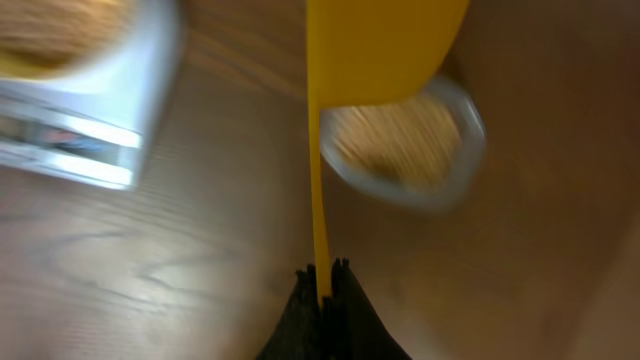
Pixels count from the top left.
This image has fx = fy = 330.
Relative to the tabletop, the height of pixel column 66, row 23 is 47 millimetres.
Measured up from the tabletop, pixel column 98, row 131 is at 21 millimetres.
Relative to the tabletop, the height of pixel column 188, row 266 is 0 millimetres.
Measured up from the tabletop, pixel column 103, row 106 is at 23 millimetres.
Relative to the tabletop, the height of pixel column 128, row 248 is 0 millimetres.
